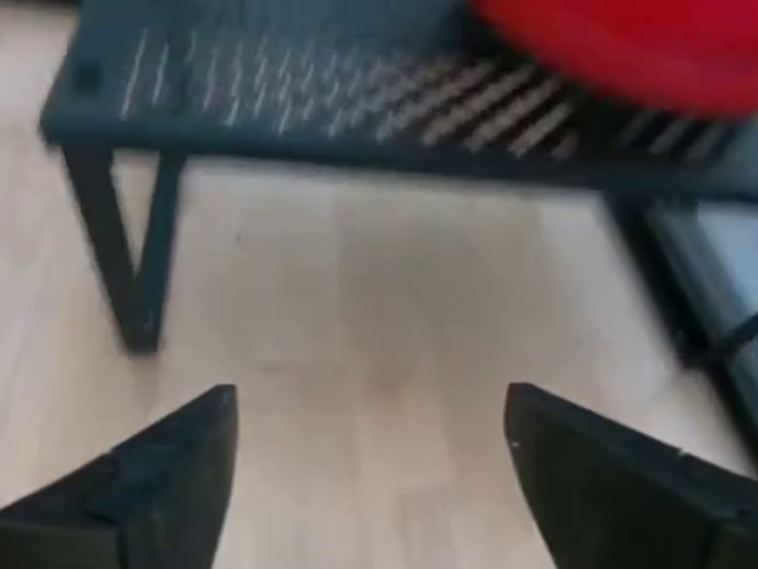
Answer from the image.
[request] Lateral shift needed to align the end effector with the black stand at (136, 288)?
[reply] left 8.6 centimeters
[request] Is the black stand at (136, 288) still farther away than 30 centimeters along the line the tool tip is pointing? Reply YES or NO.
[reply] NO
